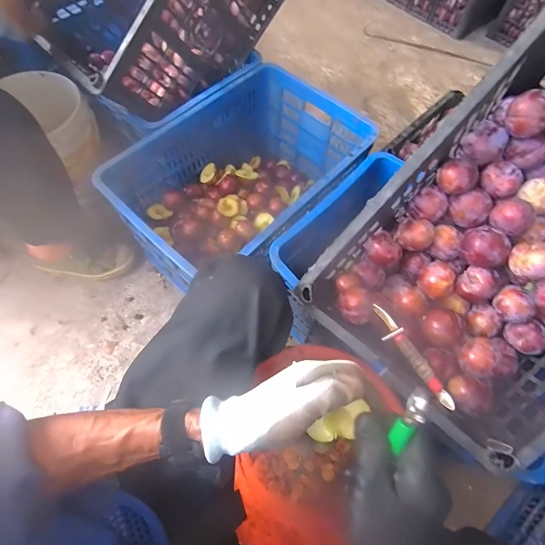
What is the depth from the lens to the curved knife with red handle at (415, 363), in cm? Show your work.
Opposite edges: (373, 310), (450, 395)
Real size parallel to the image plane ≈ 17.5 cm
Size in pixels = √((450 − 373)² + (395 − 310)²) = 115 px
Focal length ≈ 330 px
Depth = focal length × real size / size in pixels = 330 × 17.5 / 115 = 50.2 cm
